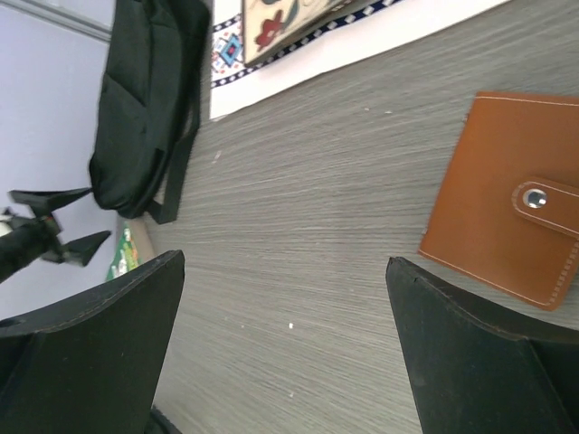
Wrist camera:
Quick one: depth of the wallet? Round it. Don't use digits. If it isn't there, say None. Nineteen centimetres
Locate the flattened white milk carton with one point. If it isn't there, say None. None
